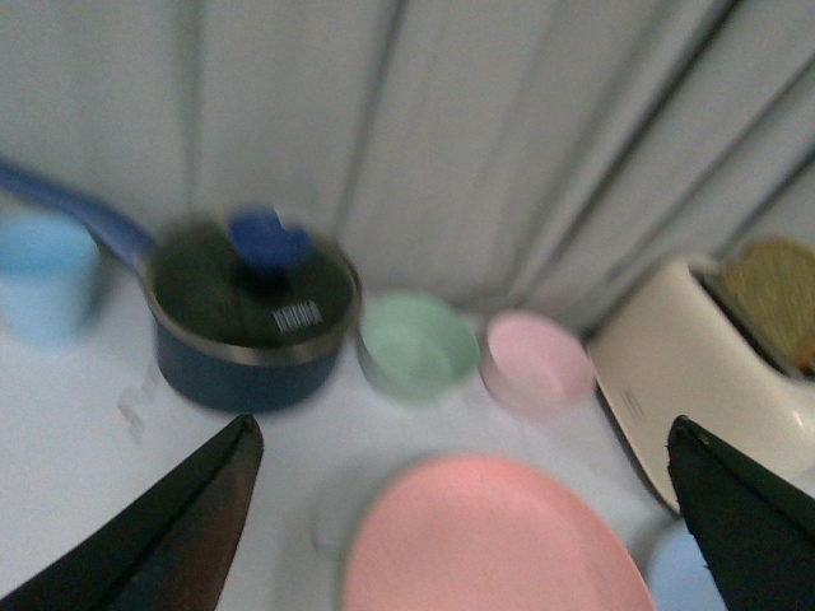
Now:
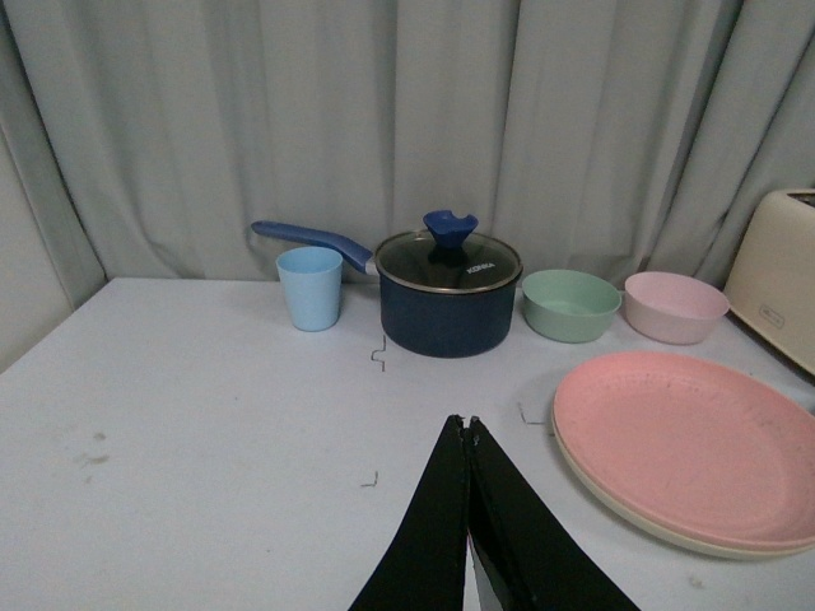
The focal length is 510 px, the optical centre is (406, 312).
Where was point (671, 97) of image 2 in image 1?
[605, 123]
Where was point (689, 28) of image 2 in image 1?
[656, 37]
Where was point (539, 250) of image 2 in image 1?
[397, 261]
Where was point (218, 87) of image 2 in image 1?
out of view
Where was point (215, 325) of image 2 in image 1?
out of view
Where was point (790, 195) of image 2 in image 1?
[690, 270]
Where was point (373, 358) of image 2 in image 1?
[126, 412]
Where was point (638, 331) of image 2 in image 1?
[491, 393]
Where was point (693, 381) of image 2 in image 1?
[533, 497]
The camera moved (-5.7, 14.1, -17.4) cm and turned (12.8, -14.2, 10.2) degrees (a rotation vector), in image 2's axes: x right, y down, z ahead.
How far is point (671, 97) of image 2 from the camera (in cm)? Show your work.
Match in image 1: (605, 123)
Lens distortion: small
Corrected for the turn = (605, 123) rotated by (-12.8, 14.2, -10.2) degrees = (718, 184)
Disparity in y = 184 - 97 = 87 px
Pixels from centre = 184 - 312 = -128 px
Depth = (focal length · move down - pixels from centre · move ahead) / disparity = (510 · 14.1 - (-128) · (-17.4)) / 87 = (7191 - 2227.2) / 87 = 4963.8 / 87 = 57.1 cm
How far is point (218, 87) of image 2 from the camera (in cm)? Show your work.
Match in image 1: out of view, so can't triangulate
Depth by eye ≈ 55.6 cm
